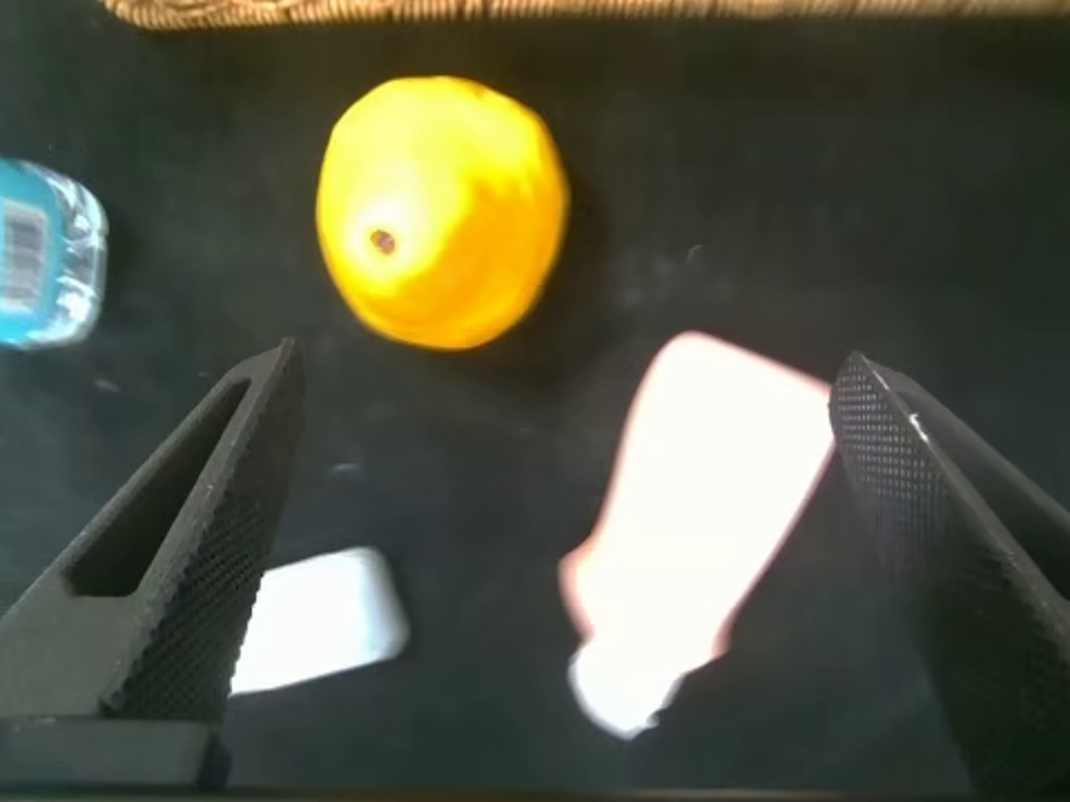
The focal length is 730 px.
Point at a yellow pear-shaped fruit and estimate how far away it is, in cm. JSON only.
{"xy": [442, 197], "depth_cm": 15.4}
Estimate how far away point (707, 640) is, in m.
0.207
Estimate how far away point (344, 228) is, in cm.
15.5
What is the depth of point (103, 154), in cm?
23.8
